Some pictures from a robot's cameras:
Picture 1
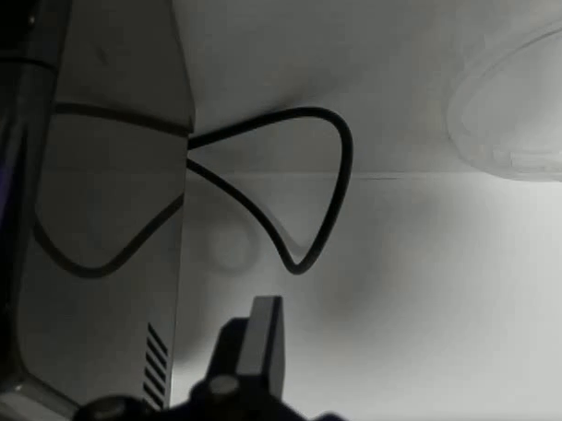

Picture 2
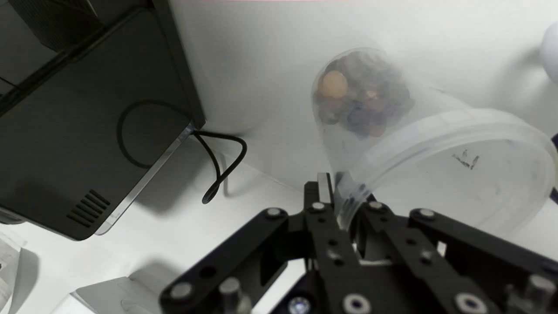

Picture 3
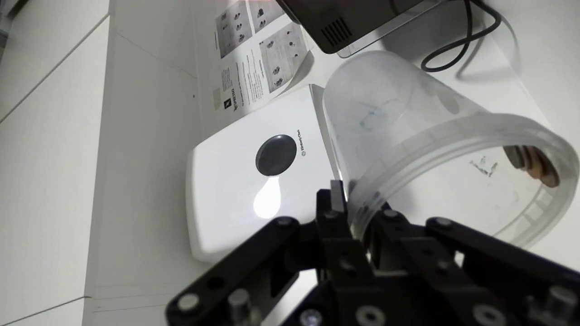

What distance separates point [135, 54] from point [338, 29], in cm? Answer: 52.4 centimeters.
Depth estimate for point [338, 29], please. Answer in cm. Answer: 47.4 centimeters.
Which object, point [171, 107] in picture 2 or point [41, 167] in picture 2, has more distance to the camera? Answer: Point [171, 107] in picture 2.
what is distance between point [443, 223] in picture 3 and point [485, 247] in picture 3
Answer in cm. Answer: 1.6 centimeters.
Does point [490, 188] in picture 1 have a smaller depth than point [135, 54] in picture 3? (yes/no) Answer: Yes.
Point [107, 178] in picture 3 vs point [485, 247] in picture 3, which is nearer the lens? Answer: Point [485, 247] in picture 3.
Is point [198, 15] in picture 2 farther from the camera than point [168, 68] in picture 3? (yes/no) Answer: No.
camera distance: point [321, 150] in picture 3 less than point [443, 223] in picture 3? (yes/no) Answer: No.
